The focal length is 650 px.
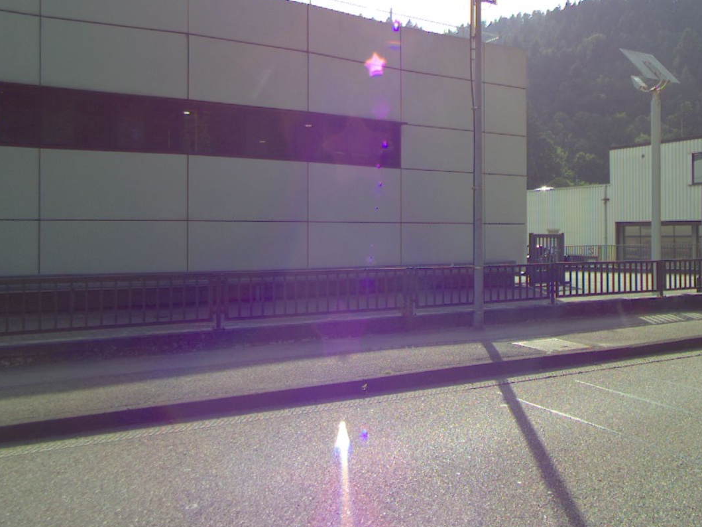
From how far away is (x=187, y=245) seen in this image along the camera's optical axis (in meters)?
15.0

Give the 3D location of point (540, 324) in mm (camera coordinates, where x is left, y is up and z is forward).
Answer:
(-2537, -781, 8716)

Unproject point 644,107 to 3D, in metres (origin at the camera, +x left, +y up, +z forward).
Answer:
(-5.86, 2.99, 12.65)

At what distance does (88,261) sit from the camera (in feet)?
46.7

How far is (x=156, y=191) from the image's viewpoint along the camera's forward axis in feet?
48.2

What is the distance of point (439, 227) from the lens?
18.8m

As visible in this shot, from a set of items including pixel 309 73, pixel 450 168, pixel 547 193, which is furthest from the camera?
pixel 547 193

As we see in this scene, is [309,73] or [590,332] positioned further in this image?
[309,73]

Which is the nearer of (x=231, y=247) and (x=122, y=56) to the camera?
(x=122, y=56)

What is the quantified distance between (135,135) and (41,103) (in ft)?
6.47

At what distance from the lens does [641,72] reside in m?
12.3

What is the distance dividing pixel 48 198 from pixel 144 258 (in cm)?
228

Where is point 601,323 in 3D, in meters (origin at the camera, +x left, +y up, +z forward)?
(-3.42, -0.78, 8.84)

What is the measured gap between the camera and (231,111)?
52.2ft

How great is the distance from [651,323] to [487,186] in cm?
1131

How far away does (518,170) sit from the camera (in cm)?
2022

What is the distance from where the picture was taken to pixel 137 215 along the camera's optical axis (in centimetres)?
1461

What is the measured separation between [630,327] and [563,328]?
90cm

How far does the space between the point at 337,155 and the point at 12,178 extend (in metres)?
7.65

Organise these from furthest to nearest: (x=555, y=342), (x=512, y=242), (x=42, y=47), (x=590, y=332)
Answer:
(x=512, y=242) → (x=42, y=47) → (x=590, y=332) → (x=555, y=342)

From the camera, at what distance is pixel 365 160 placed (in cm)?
1748

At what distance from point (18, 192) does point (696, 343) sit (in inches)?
500

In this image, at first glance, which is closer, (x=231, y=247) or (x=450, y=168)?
(x=231, y=247)
